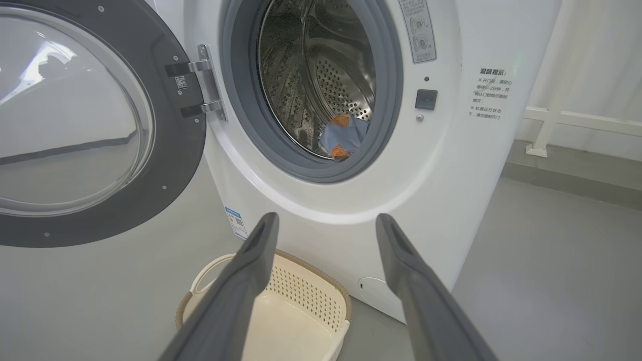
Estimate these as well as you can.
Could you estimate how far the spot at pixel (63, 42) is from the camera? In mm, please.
302
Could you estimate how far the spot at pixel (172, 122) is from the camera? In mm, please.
436
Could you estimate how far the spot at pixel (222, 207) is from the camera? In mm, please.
865
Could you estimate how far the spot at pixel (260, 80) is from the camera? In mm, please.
492
